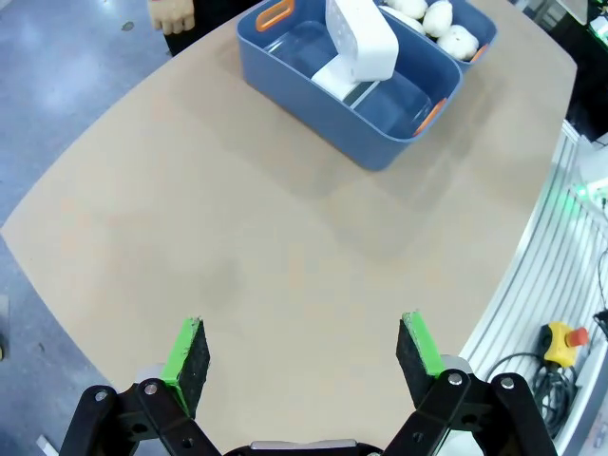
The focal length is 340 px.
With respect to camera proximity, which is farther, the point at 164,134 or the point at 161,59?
the point at 161,59

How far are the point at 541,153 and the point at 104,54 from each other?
6.499 ft

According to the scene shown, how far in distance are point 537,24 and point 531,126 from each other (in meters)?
2.619

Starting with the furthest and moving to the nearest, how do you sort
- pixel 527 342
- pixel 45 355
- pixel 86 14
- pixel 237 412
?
pixel 86 14
pixel 45 355
pixel 527 342
pixel 237 412

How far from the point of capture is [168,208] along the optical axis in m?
0.407

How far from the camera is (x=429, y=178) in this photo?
1.539 ft

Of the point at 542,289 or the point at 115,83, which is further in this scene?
the point at 115,83

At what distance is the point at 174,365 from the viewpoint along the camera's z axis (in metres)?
0.106

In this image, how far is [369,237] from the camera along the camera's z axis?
0.433m

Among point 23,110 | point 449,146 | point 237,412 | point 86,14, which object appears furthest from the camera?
point 86,14

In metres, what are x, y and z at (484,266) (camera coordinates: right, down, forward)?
(0.260, 0.048, 0.446)

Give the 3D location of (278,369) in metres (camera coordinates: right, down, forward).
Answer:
(-0.029, 0.157, 0.377)

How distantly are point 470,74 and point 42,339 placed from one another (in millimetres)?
1608

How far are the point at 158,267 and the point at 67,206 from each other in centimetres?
16.2

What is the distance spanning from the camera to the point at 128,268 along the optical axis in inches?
14.99

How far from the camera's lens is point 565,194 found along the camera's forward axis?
69.5 centimetres

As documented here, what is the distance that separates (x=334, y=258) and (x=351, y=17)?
0.290 metres

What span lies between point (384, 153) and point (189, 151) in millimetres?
250

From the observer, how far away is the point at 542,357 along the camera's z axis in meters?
0.556

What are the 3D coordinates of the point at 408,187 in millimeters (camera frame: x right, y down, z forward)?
(146, -63, 460)

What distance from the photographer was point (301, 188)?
0.437 metres

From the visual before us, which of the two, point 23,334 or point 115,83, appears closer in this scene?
point 23,334

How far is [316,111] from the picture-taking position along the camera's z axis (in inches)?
16.30
